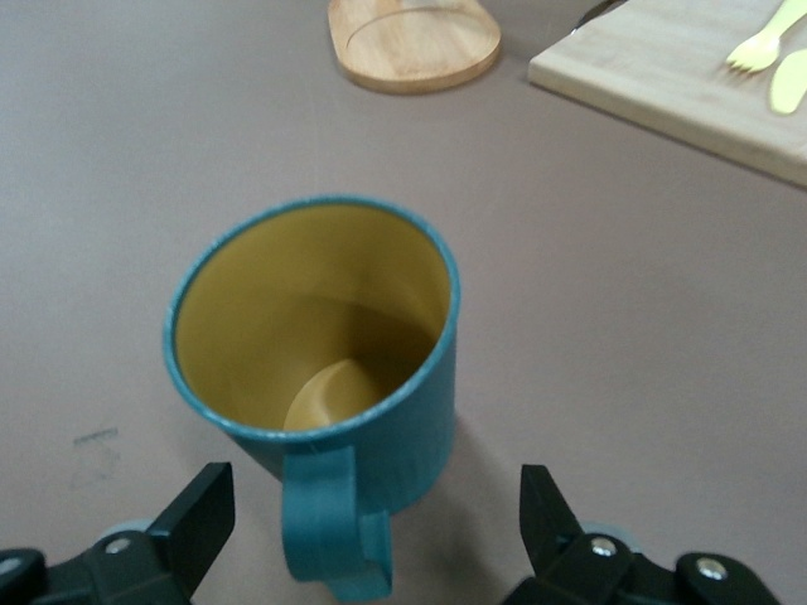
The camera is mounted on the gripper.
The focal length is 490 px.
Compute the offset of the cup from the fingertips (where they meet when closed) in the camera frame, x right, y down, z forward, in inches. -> -1.2, -1.9, 1.6
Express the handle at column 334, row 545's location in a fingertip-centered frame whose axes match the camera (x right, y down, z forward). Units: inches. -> -0.3, -0.3, -2.0
